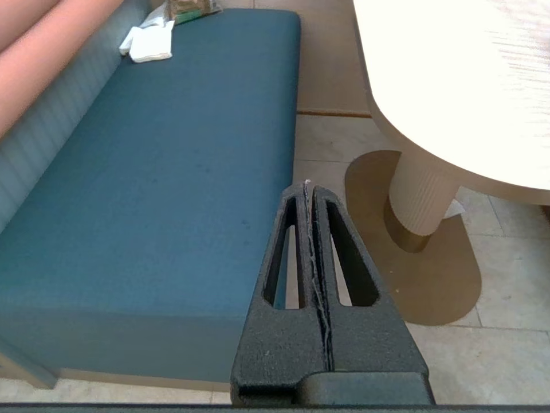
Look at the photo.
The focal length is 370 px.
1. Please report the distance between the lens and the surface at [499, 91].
Around 0.454 metres.
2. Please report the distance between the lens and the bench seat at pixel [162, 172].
Around 0.768 metres.
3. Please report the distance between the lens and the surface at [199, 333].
Around 0.611 metres.
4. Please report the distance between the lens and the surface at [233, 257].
Around 0.626 metres.
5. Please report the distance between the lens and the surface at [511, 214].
Around 1.214 metres.
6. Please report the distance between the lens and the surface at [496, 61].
Around 0.502 metres.
